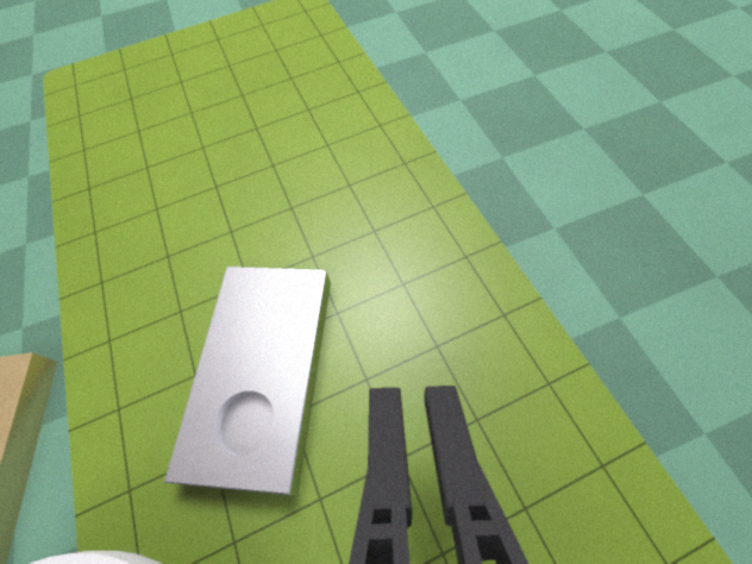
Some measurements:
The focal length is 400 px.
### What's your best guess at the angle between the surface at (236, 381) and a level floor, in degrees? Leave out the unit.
0

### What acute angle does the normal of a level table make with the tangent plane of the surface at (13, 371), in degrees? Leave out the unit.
90

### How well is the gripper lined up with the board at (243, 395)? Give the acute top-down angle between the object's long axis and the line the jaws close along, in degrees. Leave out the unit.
84

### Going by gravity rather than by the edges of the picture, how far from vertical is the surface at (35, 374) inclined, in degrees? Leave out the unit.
0

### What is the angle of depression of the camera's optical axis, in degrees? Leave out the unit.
63

